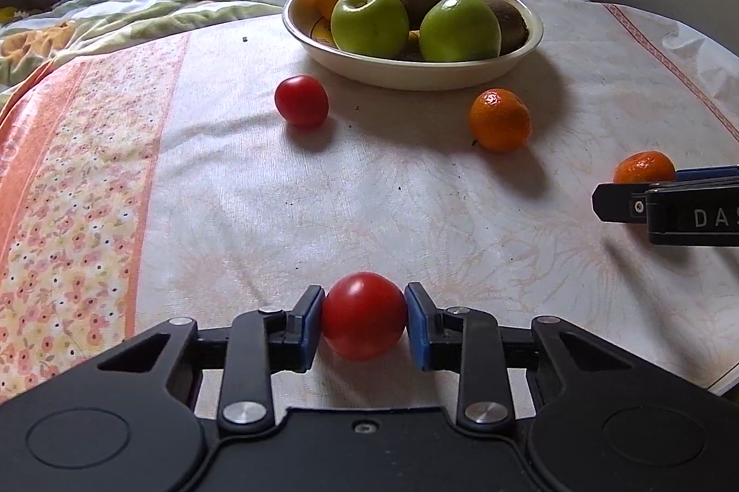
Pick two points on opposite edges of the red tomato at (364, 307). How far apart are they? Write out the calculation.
Actual span ≈ 3.2 cm
Edges: (364, 271), (364, 361)
Span in pixels = 361 - 271 = 90 px
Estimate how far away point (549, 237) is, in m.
0.192
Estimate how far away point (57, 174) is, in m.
0.229
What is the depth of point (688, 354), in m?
0.143
